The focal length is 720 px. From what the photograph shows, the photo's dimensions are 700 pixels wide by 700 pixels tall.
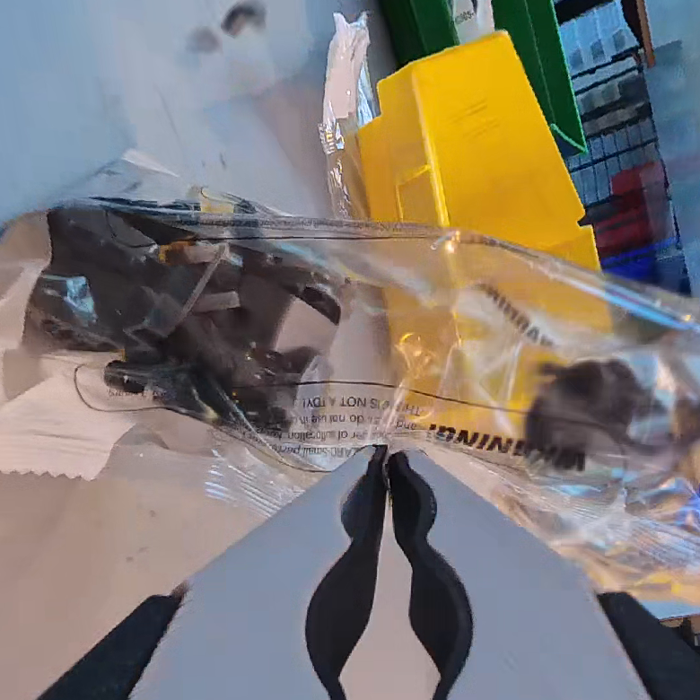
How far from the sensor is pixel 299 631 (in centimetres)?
8.4

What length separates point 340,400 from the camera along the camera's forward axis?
159 millimetres

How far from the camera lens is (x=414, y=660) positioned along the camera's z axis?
0.350 metres

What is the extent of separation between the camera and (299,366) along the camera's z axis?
163mm

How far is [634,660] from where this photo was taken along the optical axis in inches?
3.02

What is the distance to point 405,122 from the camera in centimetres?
45.7

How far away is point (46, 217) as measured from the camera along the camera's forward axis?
0.615ft
